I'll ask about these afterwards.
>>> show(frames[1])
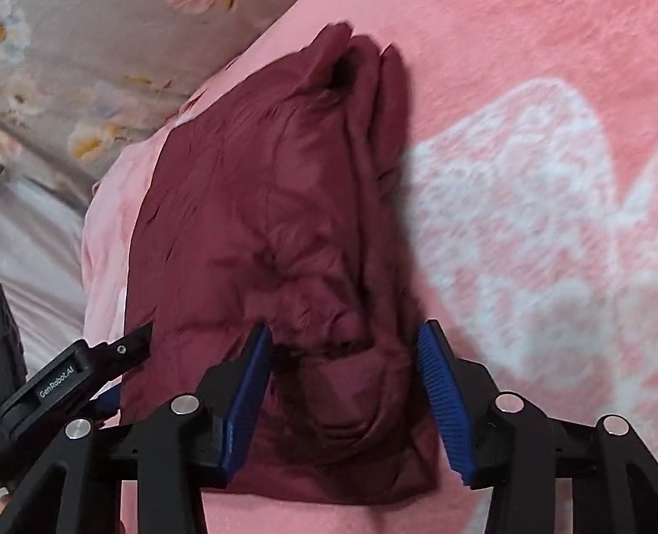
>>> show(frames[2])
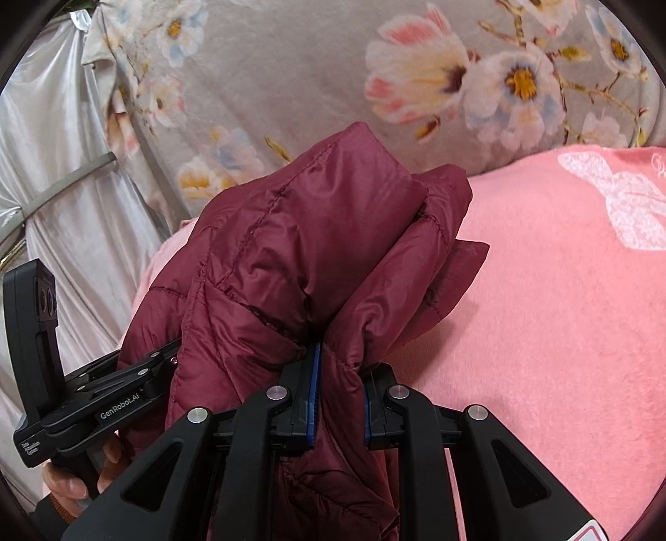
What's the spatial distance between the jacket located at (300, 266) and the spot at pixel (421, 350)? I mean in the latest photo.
About 0.142m, straight-line.
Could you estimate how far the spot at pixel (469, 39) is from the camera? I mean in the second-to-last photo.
Estimated at 0.187m.
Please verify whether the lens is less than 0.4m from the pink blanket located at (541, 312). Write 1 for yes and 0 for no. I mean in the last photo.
1
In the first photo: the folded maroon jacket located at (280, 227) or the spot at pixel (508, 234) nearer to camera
The spot at pixel (508, 234) sits closer.
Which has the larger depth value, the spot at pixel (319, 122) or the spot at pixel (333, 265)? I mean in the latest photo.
The farther one is the spot at pixel (319, 122).
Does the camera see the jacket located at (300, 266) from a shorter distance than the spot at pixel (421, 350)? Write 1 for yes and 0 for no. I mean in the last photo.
1
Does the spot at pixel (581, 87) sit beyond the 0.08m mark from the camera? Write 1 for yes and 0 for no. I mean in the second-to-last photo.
1
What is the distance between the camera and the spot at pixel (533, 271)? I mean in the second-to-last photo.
Estimated at 0.116m.
